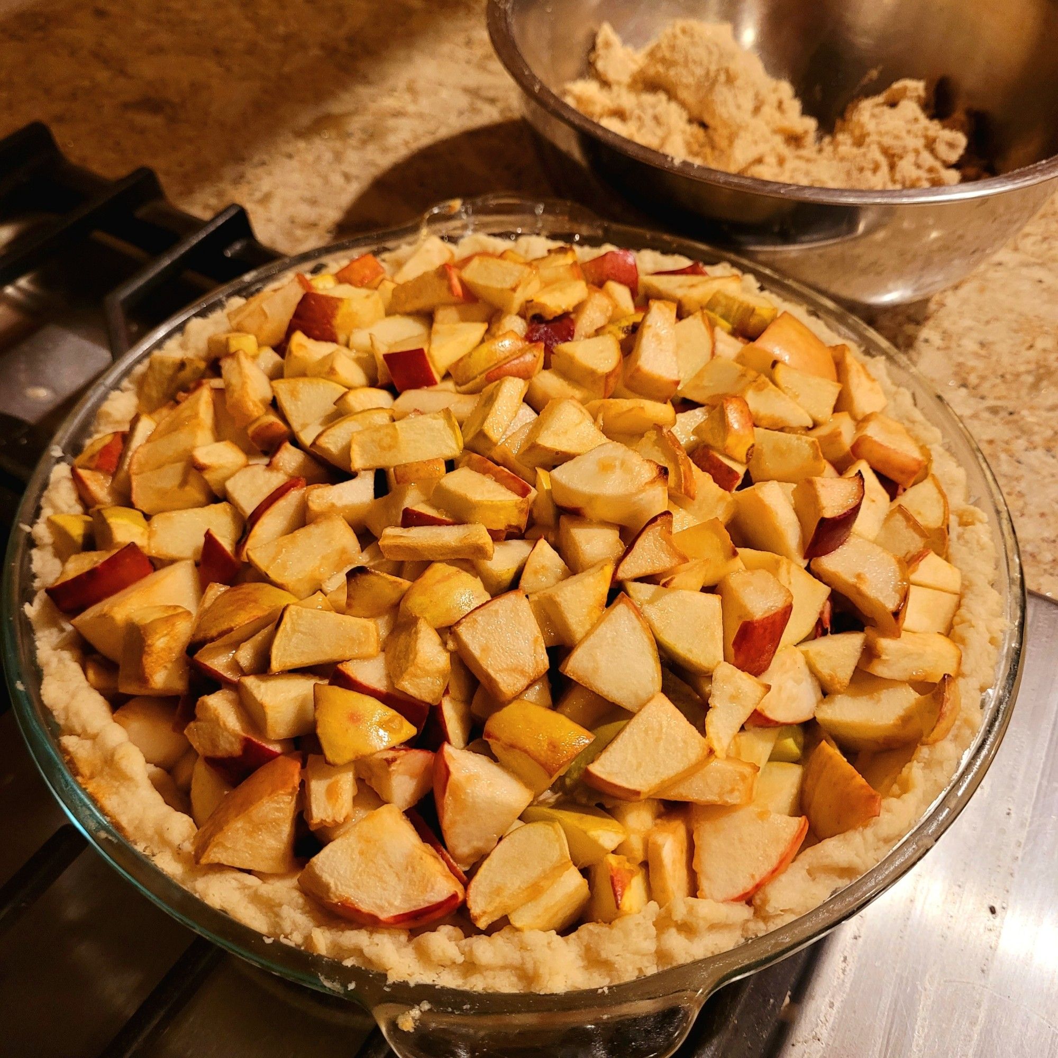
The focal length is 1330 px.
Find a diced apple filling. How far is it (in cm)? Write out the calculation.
Position in the image: (516, 586)
Edge pixels: (65, 567), (954, 605)
Span in pixels = sqrt((954 - 65)^2 + (605 - 567)^2) = 890 px
True span: about 21.7 cm
Depth = focal length * true span / span in pixels = 1330 * 21.7 / 890 = 32.4 cm
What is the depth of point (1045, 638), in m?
0.39
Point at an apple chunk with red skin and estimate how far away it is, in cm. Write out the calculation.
Position in the image: (382, 874)
Edge pixels: (310, 861), (462, 891)
Span in pixels = sqrt((462 - 310)^2 + (891 - 861)^2) = 155 px
True span: about 3.3 cm
Depth = focal length * true span / span in pixels = 1330 * 3.3 / 155 = 28.3 cm
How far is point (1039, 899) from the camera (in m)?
0.35
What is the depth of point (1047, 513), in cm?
42.5
